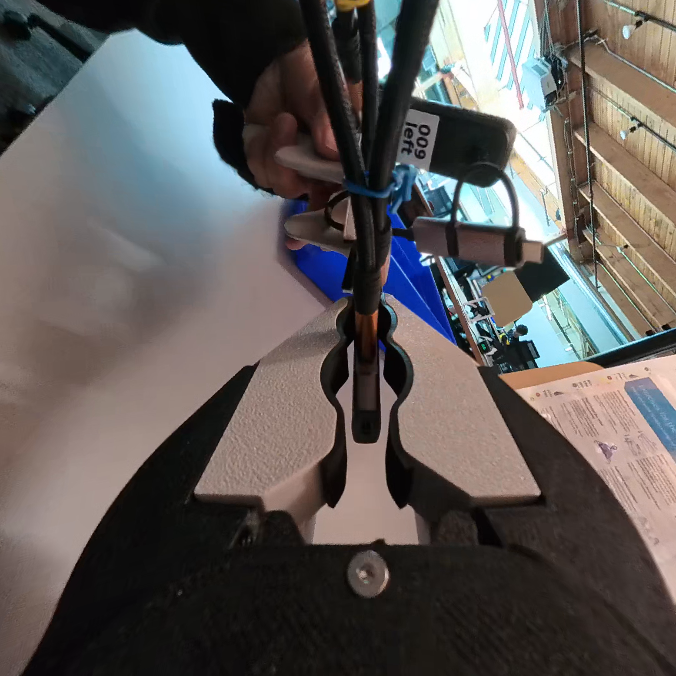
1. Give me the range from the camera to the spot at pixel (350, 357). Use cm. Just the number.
29.0
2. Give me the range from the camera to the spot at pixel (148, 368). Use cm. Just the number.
20.6
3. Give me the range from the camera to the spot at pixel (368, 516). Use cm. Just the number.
32.9
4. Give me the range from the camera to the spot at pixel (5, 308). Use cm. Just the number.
16.3
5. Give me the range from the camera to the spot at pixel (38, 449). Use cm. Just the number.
15.2
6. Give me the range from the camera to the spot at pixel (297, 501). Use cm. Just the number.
7.0
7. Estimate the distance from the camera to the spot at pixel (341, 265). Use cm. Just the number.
41.0
